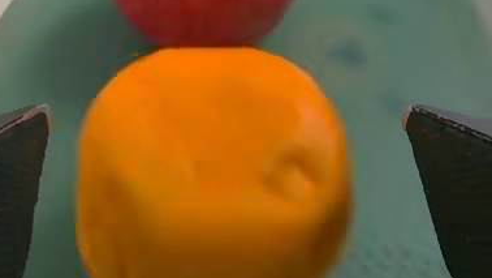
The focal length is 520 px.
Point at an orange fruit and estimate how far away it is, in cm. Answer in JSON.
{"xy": [215, 197], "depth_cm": 10.1}
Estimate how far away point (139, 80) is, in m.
0.121
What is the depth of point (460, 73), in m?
0.196
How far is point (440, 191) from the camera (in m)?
0.089
